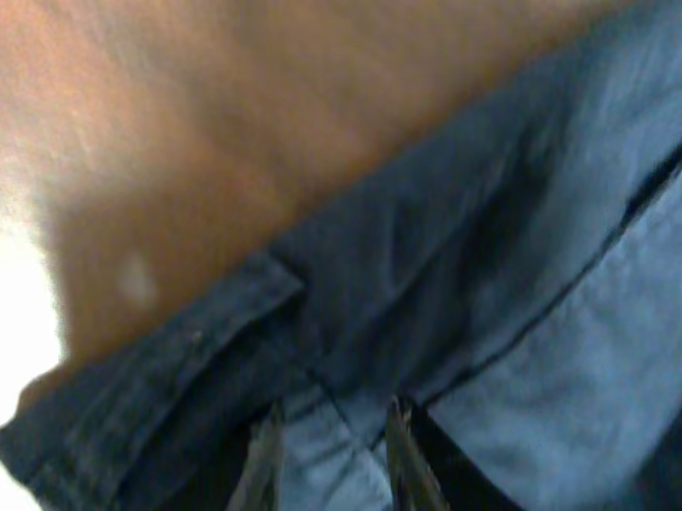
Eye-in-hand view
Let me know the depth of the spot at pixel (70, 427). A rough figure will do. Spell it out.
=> nine centimetres
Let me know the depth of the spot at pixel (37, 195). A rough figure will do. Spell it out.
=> eight centimetres
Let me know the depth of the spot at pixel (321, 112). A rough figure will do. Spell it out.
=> nine centimetres
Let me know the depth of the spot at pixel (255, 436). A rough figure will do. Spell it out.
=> eight centimetres
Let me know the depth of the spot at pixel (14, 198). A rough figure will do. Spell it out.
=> eight centimetres
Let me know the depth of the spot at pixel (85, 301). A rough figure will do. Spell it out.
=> nine centimetres
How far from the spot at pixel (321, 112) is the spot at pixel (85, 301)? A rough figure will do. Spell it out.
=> six centimetres
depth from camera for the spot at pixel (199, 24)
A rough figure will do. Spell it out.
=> eight centimetres
